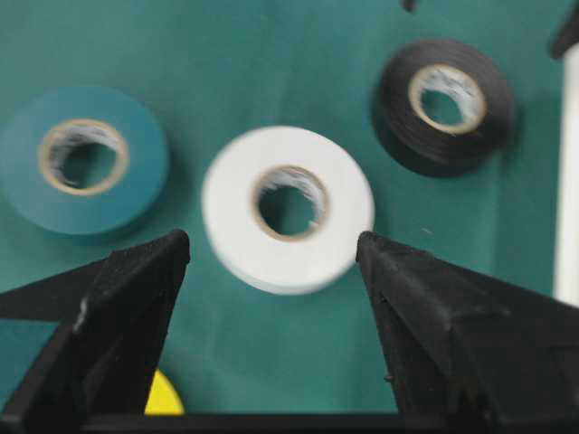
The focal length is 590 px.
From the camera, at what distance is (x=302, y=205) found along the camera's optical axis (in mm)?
286

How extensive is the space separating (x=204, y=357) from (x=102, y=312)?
0.167 m

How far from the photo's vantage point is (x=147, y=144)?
26.8cm

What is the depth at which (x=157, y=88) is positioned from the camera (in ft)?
0.976

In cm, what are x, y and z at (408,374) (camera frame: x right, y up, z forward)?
(2.5, -3.1, 12.1)

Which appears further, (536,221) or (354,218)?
(536,221)

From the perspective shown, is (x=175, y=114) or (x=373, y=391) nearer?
(x=373, y=391)

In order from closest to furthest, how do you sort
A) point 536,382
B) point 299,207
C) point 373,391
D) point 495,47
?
point 536,382 < point 373,391 < point 299,207 < point 495,47

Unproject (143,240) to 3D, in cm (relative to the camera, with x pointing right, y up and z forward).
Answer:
(-6.6, -0.7, 27.2)

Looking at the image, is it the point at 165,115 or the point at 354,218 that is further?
the point at 165,115

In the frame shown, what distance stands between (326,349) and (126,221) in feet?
0.345

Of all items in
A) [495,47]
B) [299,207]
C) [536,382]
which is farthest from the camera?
[495,47]

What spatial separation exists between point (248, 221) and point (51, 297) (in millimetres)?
166

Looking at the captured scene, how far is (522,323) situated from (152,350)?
0.077 m

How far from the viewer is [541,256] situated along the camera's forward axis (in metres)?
0.292

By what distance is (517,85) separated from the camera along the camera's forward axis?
1.059 ft

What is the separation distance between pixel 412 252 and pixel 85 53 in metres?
0.233

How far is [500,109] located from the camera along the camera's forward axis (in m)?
0.294

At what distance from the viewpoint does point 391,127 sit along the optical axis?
28.5 centimetres

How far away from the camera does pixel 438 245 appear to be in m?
0.288

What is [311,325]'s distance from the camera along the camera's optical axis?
268mm

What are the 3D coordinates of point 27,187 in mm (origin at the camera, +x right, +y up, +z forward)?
(-113, 17, 256)

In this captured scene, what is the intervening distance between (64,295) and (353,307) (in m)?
0.188
